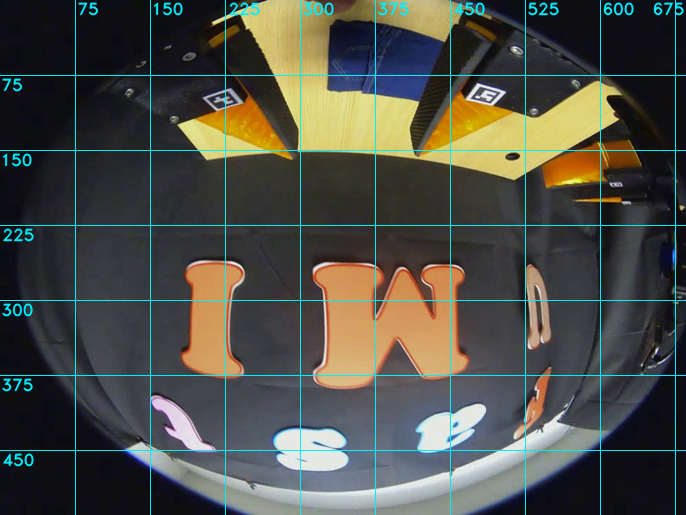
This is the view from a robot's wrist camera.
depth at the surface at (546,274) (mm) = 535
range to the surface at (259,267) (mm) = 473
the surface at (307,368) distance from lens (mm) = 412
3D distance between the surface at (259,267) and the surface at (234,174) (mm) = 326
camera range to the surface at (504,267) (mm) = 522
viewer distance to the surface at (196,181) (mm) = 537
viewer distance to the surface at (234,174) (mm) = 554
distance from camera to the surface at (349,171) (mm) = 579
